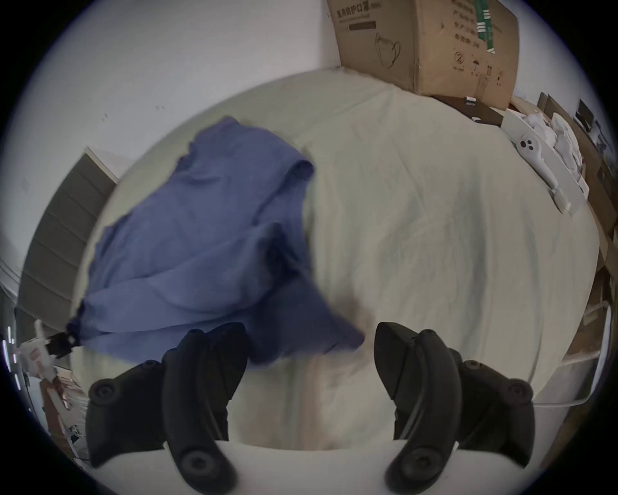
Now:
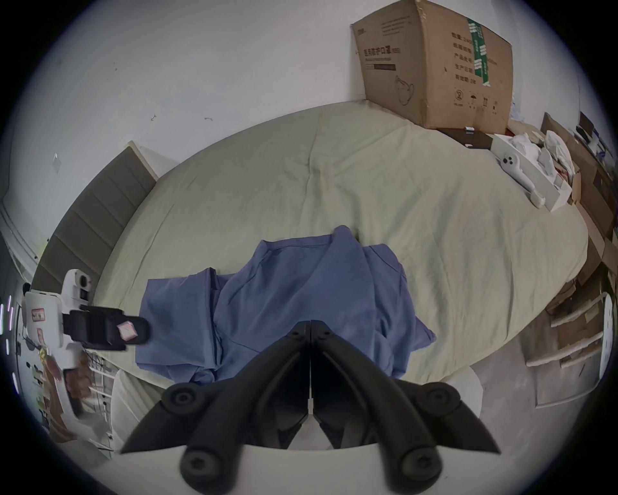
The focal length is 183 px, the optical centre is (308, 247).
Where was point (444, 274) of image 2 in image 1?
hidden
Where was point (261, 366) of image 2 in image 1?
on the gripper
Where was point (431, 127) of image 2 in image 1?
[424, 93]
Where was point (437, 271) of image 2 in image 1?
hidden
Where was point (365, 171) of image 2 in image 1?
[329, 156]
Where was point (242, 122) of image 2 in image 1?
[197, 105]
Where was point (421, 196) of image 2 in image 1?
[423, 202]
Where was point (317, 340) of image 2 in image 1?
on the gripper
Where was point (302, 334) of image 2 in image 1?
on the gripper
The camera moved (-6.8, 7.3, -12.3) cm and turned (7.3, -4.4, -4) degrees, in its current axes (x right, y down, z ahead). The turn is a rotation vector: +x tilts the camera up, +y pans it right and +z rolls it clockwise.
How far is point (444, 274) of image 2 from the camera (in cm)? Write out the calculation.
Same point in image 1: hidden, so can't triangulate
Estimated depth ≈ 19.6 cm
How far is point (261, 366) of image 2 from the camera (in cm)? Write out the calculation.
Same point in image 1: it moves with the camera, so can't triangulate
Estimated depth ≈ 6.3 cm
